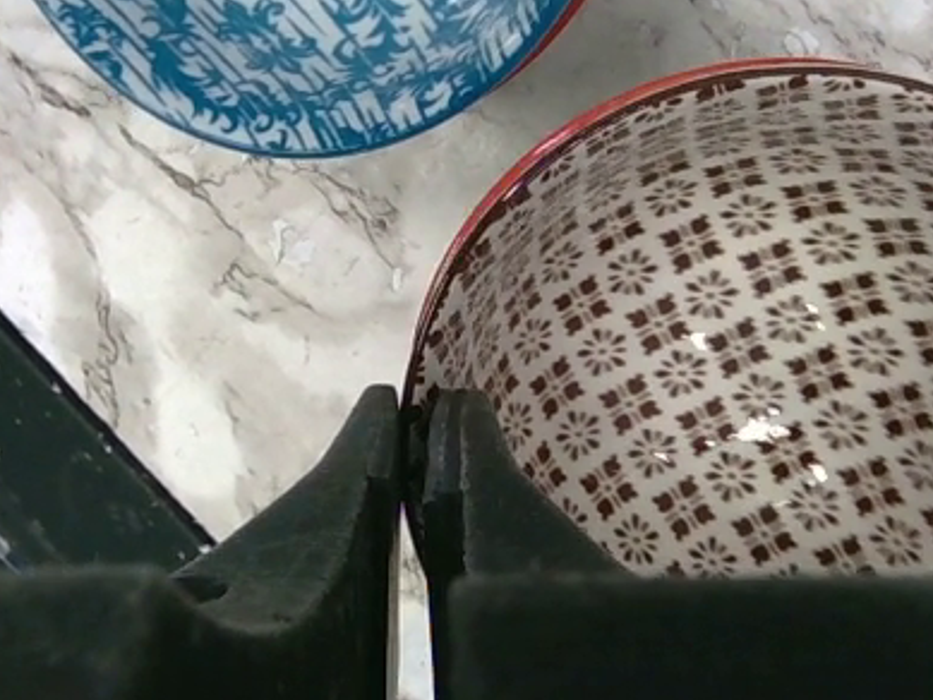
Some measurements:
Suppose the red-patterned bowl at pixel 802,334 gets nudged to the left in the picture; would it end up more centred?
Answer:
Yes.
Going by the picture, should the red-patterned bowl at pixel 802,334 be shifted right or left to make it less off-centre?
Answer:
Left.
